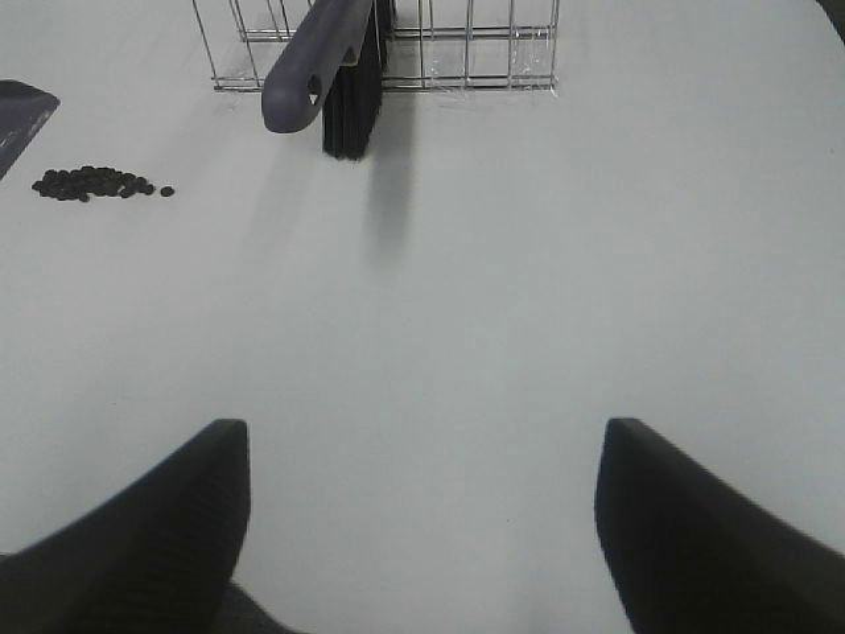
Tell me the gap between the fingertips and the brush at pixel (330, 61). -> About 0.315 m
